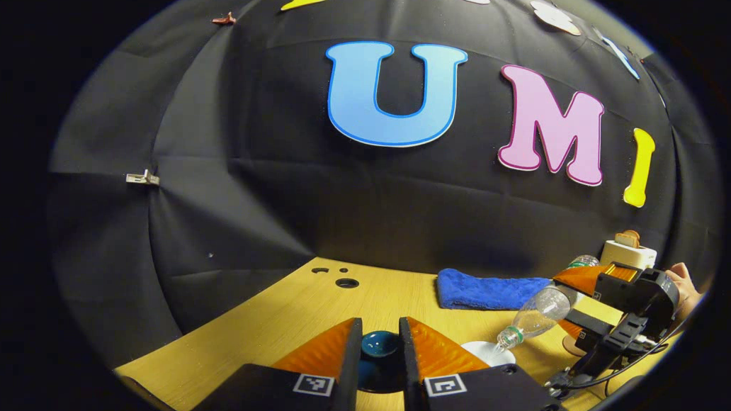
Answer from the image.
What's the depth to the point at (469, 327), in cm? 31.8 cm.
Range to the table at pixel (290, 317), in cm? 32.2 cm.
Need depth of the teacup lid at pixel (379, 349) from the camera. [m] 0.108 m.
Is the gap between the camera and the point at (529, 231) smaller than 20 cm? Nope.
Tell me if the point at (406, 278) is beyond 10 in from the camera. Yep.
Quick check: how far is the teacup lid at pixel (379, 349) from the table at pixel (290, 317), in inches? 11.0 in.
